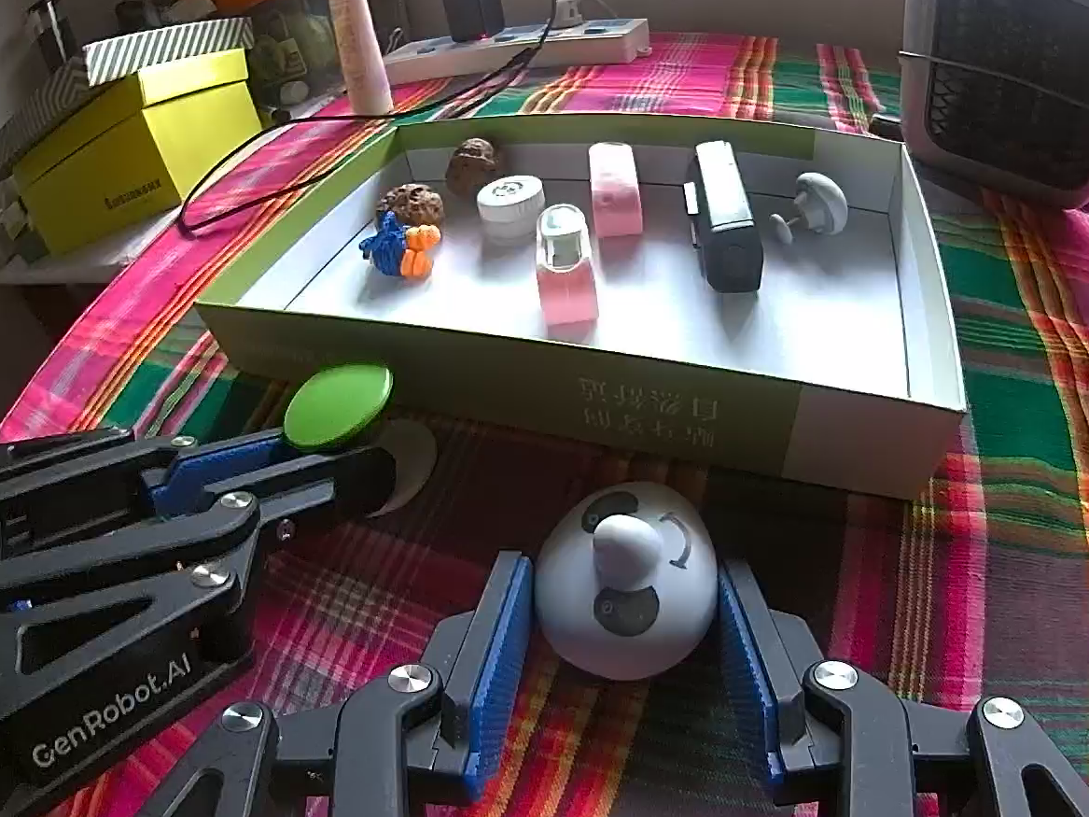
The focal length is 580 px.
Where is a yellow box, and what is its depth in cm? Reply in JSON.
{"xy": [170, 123], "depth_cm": 32.0}
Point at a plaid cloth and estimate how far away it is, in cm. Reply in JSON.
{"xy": [1072, 591], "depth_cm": 11.0}
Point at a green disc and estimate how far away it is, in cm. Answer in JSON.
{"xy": [336, 401], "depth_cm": 13.5}
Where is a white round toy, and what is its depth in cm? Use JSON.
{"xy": [626, 570], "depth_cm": 10.8}
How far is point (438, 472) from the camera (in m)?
0.15
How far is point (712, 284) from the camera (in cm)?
18.8
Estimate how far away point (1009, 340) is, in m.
0.17
